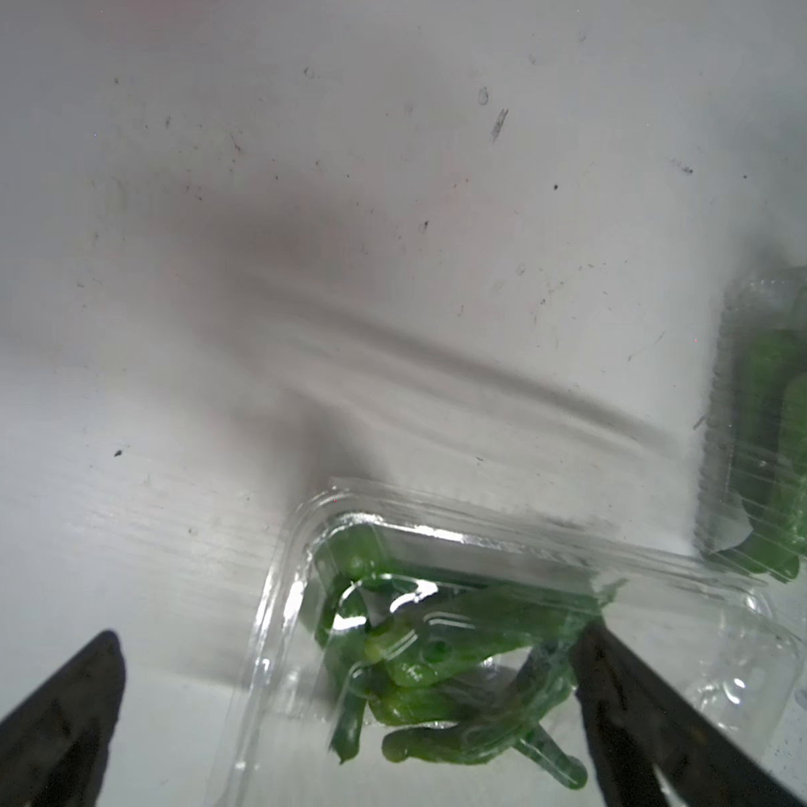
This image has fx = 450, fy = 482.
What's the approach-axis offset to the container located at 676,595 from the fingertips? ~0.095 metres
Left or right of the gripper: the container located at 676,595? right
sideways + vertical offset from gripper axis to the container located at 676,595 0.166 metres right; 0.095 metres down
